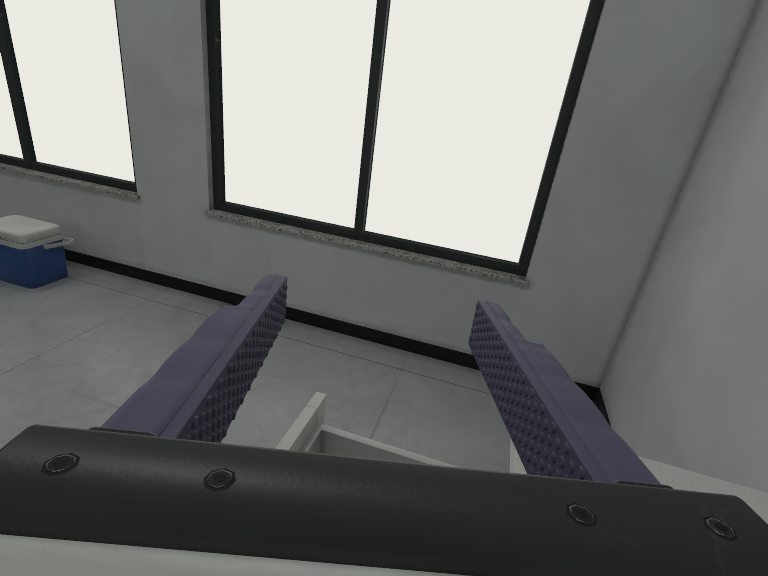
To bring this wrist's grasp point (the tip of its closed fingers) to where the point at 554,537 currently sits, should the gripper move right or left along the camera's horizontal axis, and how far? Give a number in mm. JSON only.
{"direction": "right", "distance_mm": 28}

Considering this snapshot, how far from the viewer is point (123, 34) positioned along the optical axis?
87.78 inches

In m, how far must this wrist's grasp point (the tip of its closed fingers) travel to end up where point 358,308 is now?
2.237

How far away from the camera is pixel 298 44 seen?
2.088 metres

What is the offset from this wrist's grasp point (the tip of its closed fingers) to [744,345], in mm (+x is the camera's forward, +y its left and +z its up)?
(941, -970, -143)

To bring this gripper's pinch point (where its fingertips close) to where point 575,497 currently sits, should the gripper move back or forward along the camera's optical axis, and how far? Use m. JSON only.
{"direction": "back", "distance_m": 0.134}

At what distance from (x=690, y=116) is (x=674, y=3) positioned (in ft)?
1.350

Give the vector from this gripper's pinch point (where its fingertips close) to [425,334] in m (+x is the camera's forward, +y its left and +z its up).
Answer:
(2.170, -0.232, -0.247)

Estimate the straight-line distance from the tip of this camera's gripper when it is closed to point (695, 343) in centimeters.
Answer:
157.2

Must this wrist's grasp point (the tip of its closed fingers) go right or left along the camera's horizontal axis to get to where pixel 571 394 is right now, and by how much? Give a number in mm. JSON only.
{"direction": "right", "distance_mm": 58}

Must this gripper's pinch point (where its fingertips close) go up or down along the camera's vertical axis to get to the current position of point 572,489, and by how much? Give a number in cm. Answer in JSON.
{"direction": "down", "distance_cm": 2.4}

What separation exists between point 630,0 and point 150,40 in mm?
2217

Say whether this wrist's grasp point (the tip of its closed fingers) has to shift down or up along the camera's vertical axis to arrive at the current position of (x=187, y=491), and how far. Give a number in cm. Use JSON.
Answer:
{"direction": "down", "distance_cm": 1.9}

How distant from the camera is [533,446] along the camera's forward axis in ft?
0.417

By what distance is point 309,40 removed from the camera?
81.37 inches

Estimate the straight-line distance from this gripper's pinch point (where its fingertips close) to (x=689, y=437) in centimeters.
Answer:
150.5

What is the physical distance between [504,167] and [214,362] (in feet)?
6.866

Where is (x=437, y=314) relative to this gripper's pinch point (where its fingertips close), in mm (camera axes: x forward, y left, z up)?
(2104, -291, -132)

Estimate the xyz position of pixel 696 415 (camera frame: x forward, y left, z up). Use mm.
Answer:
(1293, -945, -386)

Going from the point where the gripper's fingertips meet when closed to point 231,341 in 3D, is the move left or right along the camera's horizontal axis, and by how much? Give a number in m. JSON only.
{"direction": "left", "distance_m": 0.046}
